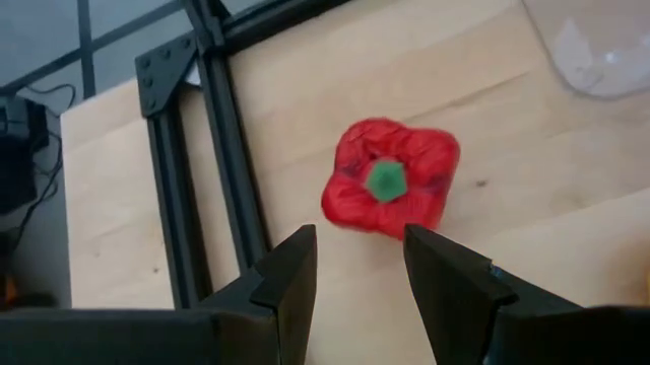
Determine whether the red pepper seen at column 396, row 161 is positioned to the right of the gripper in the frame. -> Yes.
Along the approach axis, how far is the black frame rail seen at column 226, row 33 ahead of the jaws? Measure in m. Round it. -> 0.20 m.
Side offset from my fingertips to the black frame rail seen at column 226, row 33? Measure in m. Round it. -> 0.09 m left.
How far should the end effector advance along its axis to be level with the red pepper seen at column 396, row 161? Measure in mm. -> 61 mm.
